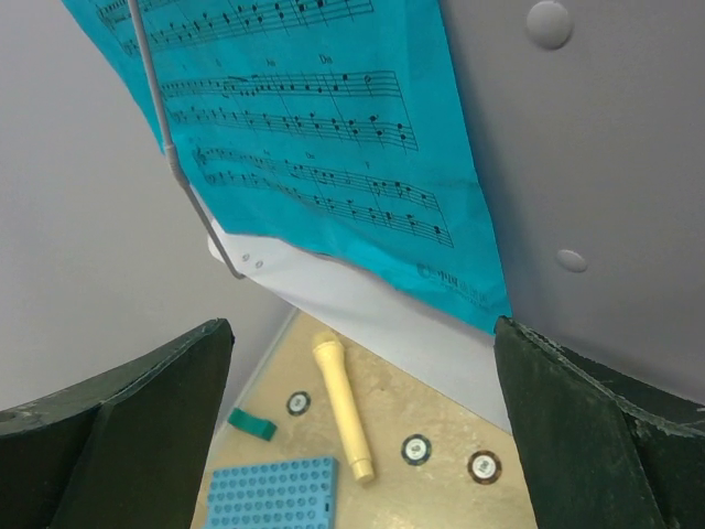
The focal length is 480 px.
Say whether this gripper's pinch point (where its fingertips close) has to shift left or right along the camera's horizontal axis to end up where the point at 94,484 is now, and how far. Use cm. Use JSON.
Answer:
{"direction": "left", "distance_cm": 4.2}

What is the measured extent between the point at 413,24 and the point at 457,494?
566mm

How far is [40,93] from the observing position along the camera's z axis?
54.1 cm

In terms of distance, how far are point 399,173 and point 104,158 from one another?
1.888 ft

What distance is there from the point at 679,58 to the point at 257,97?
132 mm

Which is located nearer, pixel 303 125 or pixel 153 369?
pixel 153 369

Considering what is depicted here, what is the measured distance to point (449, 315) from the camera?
19.0 cm

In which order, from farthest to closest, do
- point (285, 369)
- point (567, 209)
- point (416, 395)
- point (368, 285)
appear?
1. point (285, 369)
2. point (416, 395)
3. point (368, 285)
4. point (567, 209)

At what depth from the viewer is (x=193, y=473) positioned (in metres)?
0.117

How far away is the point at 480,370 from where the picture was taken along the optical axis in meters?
0.173

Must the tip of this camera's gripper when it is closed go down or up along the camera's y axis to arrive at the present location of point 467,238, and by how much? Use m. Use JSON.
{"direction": "up", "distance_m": 0.036}

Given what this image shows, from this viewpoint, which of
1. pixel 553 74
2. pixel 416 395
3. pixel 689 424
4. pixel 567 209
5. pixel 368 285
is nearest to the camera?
pixel 689 424

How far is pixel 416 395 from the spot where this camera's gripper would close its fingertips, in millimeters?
540

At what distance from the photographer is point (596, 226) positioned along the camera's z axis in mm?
110

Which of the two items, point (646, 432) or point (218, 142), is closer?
point (646, 432)

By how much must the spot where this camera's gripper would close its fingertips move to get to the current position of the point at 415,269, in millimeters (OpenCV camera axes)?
(22, -26, 29)

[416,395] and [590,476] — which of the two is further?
[416,395]

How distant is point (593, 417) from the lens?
0.083 meters

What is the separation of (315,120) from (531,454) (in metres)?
0.116

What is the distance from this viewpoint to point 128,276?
0.649 metres

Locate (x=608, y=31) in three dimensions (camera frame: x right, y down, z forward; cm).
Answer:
(4.2, -3.9, 7.8)

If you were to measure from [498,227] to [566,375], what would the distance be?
0.051m

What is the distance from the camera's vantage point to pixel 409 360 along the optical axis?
0.188 m

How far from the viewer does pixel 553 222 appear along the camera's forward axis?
0.391 feet

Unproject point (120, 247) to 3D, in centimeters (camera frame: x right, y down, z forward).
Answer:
(-30.5, -2.2, 63.5)

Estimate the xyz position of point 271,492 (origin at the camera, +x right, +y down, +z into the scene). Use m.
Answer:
(-0.107, 0.302, 0.629)

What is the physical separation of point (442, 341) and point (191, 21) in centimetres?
14.6
